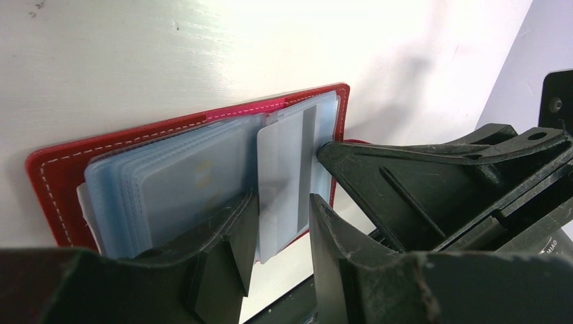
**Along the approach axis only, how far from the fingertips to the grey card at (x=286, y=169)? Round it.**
About 2 centimeters along the axis.

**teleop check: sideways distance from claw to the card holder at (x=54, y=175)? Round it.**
6 centimeters left, roughly.

